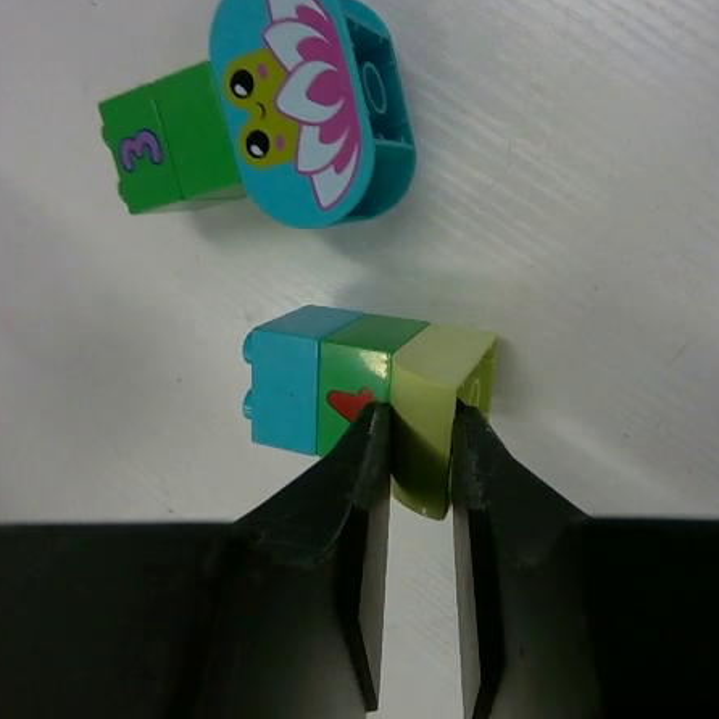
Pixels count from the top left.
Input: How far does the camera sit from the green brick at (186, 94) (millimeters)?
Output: 162
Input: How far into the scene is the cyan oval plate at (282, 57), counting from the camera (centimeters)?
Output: 15.1
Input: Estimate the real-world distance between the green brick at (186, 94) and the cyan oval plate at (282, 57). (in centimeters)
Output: 3.0
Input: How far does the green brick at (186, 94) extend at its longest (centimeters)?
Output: 3.3
